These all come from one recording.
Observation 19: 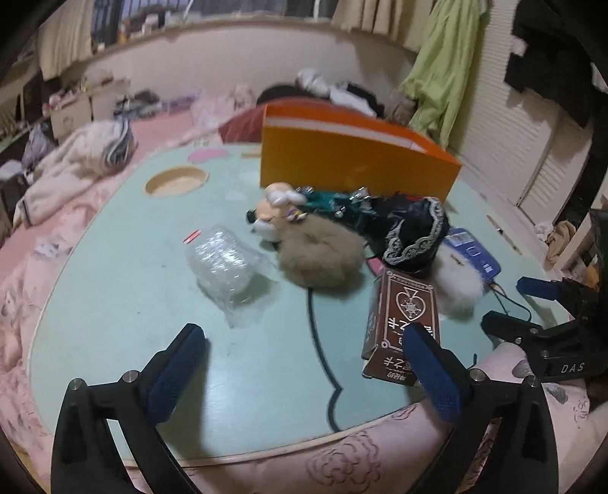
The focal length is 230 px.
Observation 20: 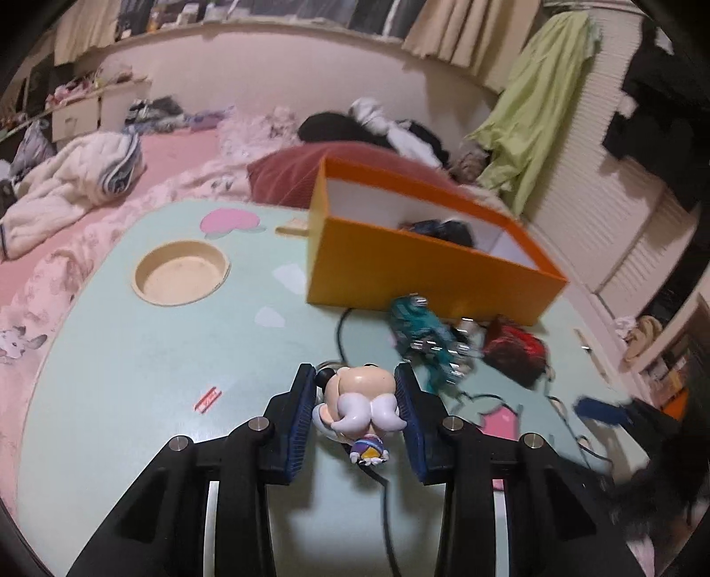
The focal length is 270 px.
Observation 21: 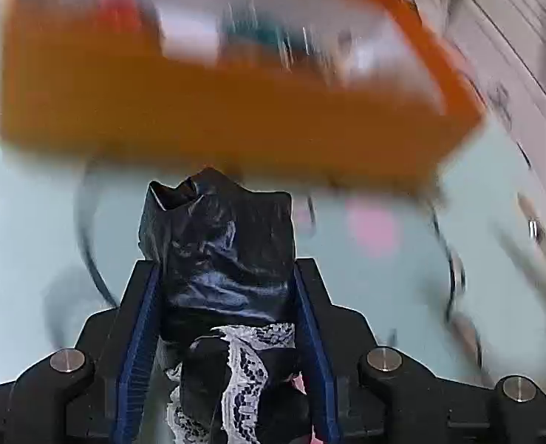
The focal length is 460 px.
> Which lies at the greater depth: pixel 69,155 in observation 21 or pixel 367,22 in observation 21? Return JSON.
{"value": "pixel 367,22 in observation 21"}
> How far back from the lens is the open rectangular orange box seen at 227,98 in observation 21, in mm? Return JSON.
{"value_mm": 180}
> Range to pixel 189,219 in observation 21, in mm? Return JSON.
{"value_mm": 115}
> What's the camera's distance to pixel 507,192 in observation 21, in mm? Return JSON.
{"value_mm": 358}
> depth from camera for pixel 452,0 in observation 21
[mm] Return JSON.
{"value_mm": 1049}
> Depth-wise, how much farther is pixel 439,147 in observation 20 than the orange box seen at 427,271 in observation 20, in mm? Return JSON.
{"value_mm": 913}
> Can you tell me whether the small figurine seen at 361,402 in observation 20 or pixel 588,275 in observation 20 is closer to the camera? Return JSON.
{"value": "small figurine seen at 361,402 in observation 20"}
